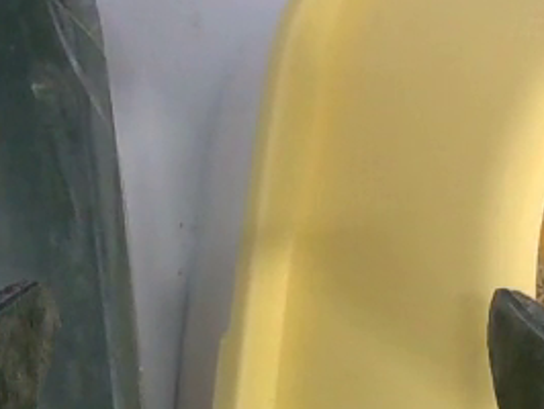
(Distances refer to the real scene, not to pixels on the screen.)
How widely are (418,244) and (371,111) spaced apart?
0.04 metres

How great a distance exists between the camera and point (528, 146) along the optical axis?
0.17 meters

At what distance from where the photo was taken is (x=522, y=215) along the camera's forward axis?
169 millimetres

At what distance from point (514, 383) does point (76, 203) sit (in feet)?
0.38

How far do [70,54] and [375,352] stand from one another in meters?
0.10

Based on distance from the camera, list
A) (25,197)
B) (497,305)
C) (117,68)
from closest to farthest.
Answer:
(497,305) → (25,197) → (117,68)

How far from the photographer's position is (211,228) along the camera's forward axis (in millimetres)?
284

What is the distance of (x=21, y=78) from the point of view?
0.698ft

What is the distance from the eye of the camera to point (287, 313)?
0.676 ft

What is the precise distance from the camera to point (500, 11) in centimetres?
18.1

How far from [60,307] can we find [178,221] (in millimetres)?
71

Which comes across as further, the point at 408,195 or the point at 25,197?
the point at 25,197

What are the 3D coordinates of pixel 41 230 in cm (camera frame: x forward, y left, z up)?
(22.1, 6.3, -0.7)

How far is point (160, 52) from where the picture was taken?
0.906 ft

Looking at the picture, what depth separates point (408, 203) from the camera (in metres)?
0.18

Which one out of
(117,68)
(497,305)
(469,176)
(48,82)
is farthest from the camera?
(117,68)

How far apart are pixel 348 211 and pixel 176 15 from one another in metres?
0.12

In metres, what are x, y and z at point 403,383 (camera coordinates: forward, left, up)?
(0.179, -0.030, -0.040)

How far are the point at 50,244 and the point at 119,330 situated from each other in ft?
0.11

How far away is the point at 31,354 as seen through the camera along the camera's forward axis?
0.438 feet

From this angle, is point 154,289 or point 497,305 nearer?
point 497,305

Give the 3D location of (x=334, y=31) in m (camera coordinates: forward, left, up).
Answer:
(0.214, -0.017, 0.046)

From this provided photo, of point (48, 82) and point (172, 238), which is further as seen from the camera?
point (172, 238)
